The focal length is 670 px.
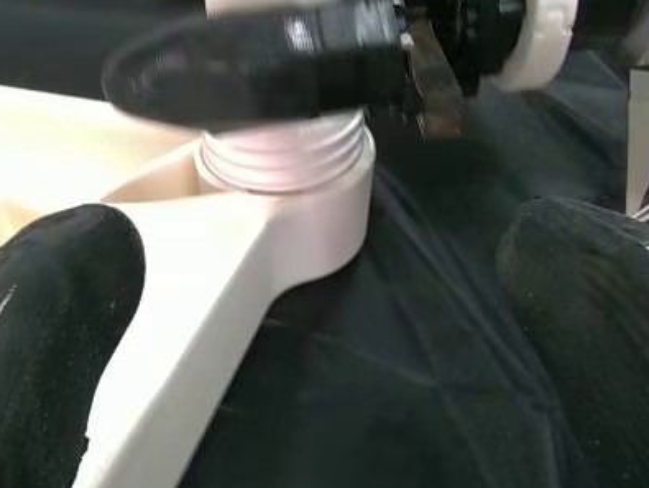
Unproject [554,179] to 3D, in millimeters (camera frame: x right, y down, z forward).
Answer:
(86, -24, 259)

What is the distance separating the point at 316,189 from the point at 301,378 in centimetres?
5.6

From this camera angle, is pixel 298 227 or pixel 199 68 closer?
pixel 199 68

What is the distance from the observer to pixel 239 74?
139 mm

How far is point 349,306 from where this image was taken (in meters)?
0.22

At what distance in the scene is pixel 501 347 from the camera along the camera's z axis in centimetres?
20.5

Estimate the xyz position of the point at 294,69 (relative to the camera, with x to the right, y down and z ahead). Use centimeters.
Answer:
(-0.6, -3.7, 14.0)

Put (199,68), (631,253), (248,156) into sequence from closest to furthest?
(631,253), (199,68), (248,156)

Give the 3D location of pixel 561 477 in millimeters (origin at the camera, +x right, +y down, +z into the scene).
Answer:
(59, 59, 179)

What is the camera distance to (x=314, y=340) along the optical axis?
21.0 centimetres

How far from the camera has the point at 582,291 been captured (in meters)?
0.08

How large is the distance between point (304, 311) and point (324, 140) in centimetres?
6.1

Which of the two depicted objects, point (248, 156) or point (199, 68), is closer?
point (199, 68)

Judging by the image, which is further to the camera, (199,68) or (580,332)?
(199,68)

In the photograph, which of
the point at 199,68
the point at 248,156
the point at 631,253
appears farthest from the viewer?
the point at 248,156

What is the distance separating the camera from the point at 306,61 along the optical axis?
140 mm

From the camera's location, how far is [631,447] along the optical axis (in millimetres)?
75

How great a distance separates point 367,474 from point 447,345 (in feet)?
0.15

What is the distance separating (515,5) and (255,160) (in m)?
0.08

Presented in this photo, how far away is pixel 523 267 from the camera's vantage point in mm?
98

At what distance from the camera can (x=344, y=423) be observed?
19.0 cm

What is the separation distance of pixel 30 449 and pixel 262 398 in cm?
13.5
